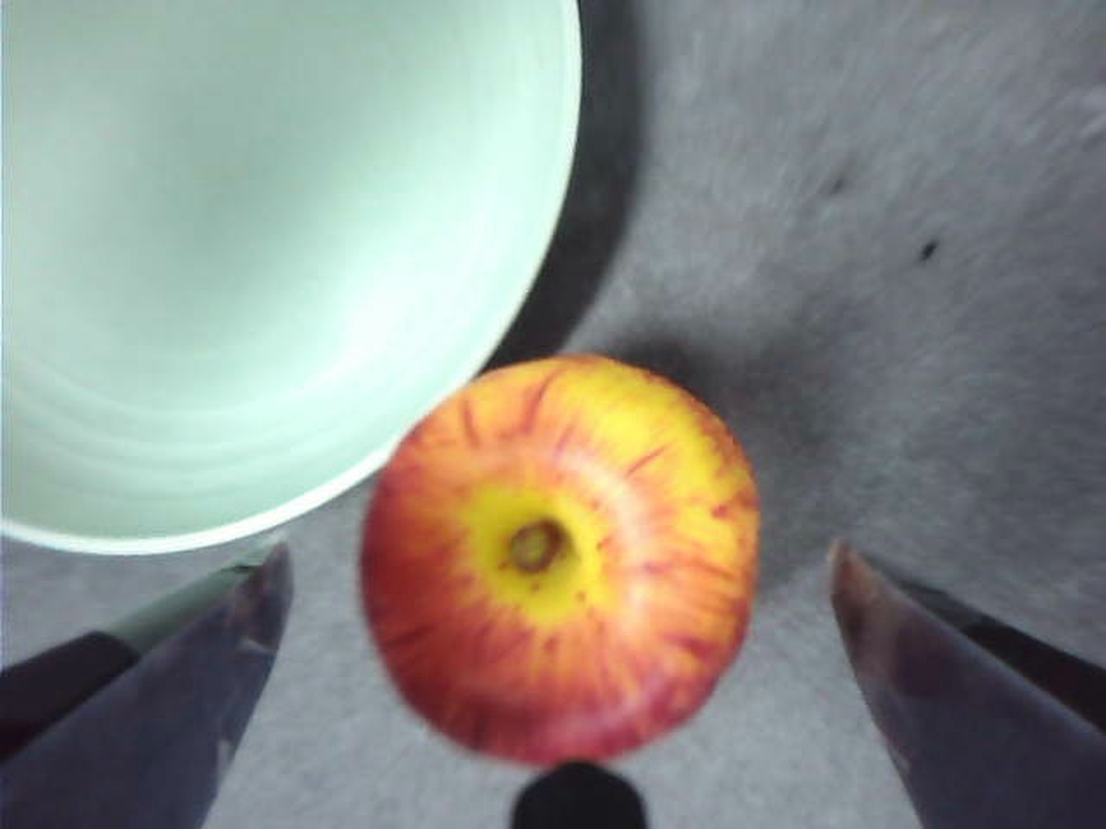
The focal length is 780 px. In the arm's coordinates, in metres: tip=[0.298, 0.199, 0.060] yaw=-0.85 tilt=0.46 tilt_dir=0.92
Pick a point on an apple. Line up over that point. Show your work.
Apple: at (557, 556)
Spot straight below the gripper: (566, 562)
Gap right in the picture: about 0.000 m
Gap up in the picture: about 0.001 m
Picture right, in the arm's axes = (cos(yaw), sin(yaw)) = (cos(-0.85), sin(-0.85)) = (0.660, -0.751)
Picture up, in the arm's axes = (-sin(yaw), cos(yaw)) = (0.751, 0.660)
Move = gap right * picture right + gap up * picture up = 0.000 * (0.660, -0.751) + 0.001 * (0.751, 0.660) = (0.001, 0.001) m
New position = tip + move = (0.298, 0.199) + (0.001, 0.001) = (0.299, 0.200) m
Distance to move = sqrt(0.001^2 + 0.001^2) = 0.001 m
Lined up before the move (within 0.02 m)? 0.001 < 0.02, so yes
